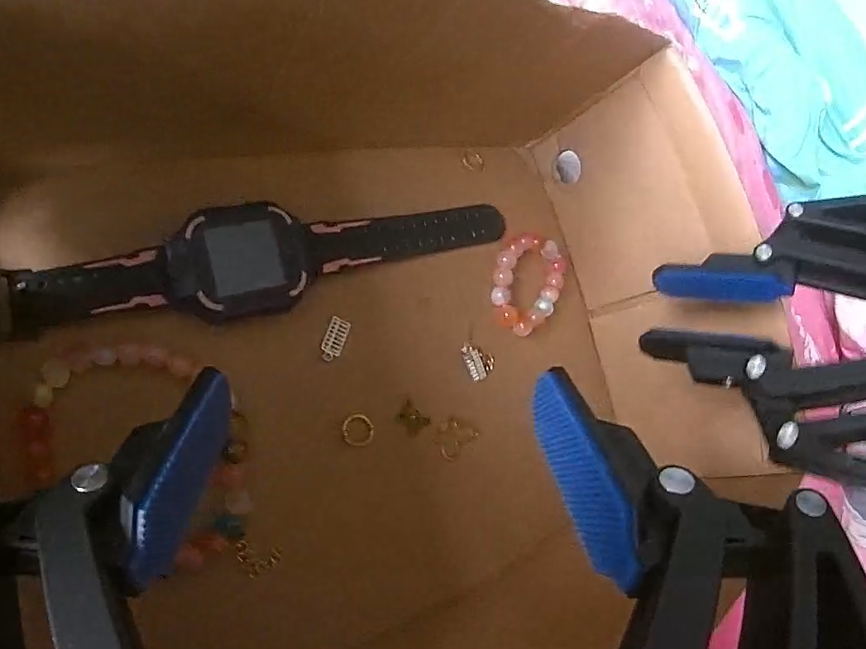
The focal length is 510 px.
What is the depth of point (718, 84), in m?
0.481
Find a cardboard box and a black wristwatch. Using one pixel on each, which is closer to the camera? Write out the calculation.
Cardboard box: at (78, 99), depth ≈ 12.9 cm
Black wristwatch: at (235, 260), depth ≈ 17.4 cm
Comparison: 12.9 < 17.4
Answer: cardboard box
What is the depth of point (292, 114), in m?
0.183
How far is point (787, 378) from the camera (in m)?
0.143
